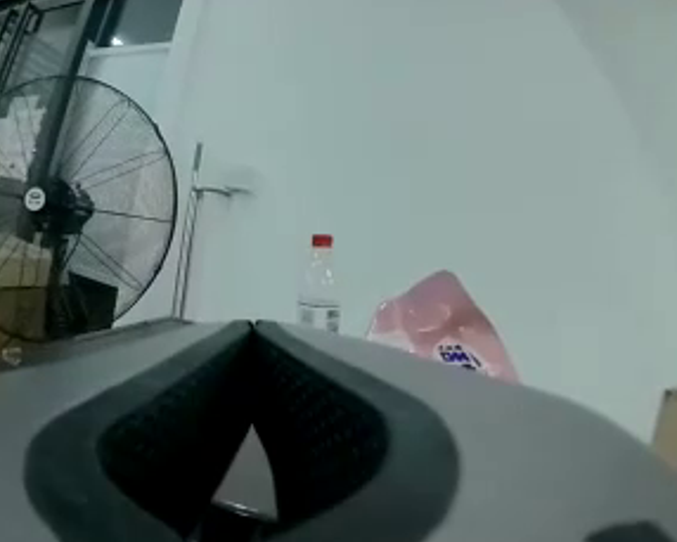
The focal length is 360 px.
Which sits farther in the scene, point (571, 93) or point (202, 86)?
point (202, 86)

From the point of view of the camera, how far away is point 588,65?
92.9 centimetres

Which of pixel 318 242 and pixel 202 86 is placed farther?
pixel 202 86

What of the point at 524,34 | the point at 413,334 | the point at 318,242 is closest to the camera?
the point at 413,334

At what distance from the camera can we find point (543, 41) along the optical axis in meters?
0.935

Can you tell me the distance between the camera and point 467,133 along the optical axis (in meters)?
0.984

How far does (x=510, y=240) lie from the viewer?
99.5cm

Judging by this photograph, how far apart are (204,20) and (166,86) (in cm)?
30.5

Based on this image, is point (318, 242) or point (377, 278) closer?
point (318, 242)

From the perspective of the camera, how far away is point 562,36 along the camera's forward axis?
0.927m

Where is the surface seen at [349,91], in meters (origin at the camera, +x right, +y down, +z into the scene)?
(0.049, -0.542, 1.007)

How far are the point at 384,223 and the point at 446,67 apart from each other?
0.518m

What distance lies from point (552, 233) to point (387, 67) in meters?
0.688

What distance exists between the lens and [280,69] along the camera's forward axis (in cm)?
102.1

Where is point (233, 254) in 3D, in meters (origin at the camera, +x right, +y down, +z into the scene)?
(-0.317, -0.042, 1.070)

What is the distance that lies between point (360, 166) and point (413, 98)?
265mm

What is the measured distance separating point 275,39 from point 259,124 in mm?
321

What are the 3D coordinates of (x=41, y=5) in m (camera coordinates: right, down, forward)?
(-2.046, -1.716, 1.444)

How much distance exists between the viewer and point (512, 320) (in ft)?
3.304

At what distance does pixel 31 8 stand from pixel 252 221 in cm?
248.7

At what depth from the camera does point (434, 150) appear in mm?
997

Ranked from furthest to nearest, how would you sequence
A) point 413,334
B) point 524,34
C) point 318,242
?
point 524,34
point 318,242
point 413,334

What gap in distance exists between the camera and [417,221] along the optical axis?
1.016 metres
